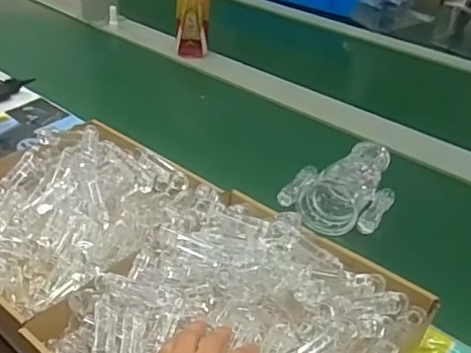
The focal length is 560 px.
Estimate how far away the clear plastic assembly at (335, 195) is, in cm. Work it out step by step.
Edge pixels: (277, 194), (394, 194)
Physical size ≈ 16.0 cm
Size in the image = 394 - 277 = 117 px
Distance from the camera = focal length · physical size / size in the image = 560 · 16.0 / 117 = 76.6 cm
